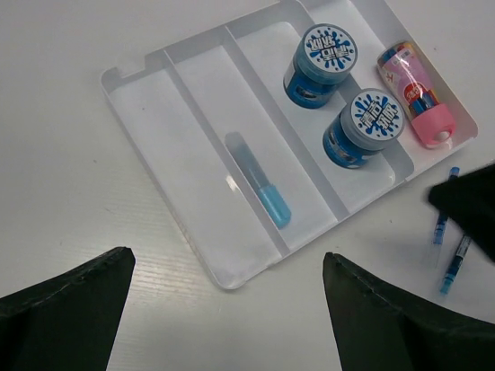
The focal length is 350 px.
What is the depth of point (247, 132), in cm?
41.3
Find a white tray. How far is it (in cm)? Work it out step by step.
Location: (210, 85)
Edge pixels: (231, 21), (352, 214)
Apparent size = sqrt((352 - 231)^2 + (214 - 21)^2) = 228 px
Actual size ≈ 27.0 cm
Distance from the camera = focal length * actual size / apparent size = 350 * 27.0 / 228 = 41.4 cm
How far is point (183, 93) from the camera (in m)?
0.408
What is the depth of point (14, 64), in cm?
38.6
